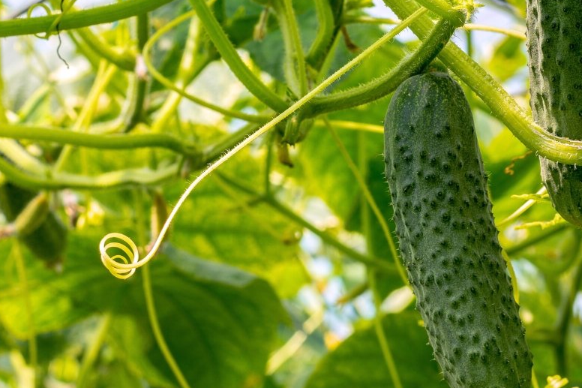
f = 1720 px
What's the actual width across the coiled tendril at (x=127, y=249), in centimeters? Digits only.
0.2
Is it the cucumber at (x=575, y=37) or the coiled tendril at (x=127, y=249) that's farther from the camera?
coiled tendril
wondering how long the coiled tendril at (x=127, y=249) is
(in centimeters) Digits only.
13.6
